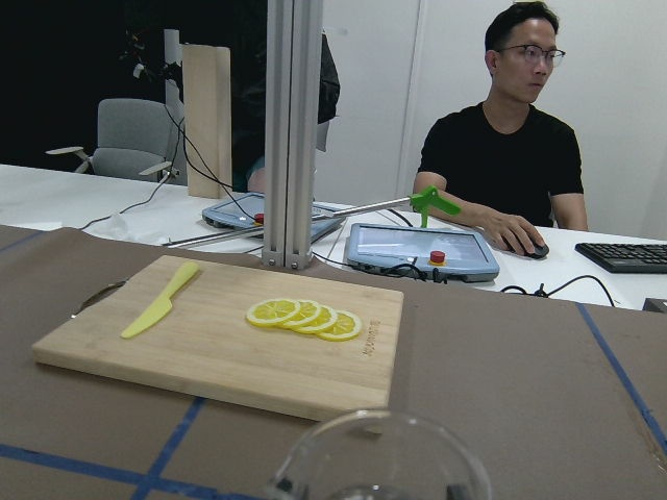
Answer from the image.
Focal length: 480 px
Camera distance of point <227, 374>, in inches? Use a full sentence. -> The z-distance from the camera to point <227, 374> is 16.9 inches.
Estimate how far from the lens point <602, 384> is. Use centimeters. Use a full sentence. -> The estimated depth of point <602, 384> from the camera is 48.4 centimeters.
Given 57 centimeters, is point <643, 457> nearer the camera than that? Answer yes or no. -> Yes
